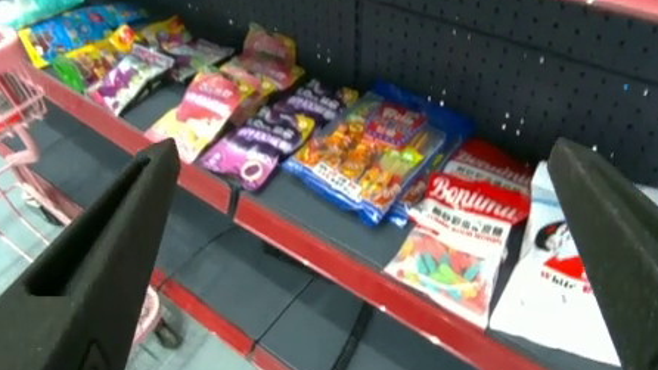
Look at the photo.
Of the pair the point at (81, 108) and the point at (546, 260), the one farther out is the point at (81, 108).
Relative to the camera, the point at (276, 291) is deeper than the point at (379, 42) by 11.3 inches.
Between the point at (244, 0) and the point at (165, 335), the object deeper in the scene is the point at (165, 335).
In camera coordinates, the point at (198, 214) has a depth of 46.0 inches.
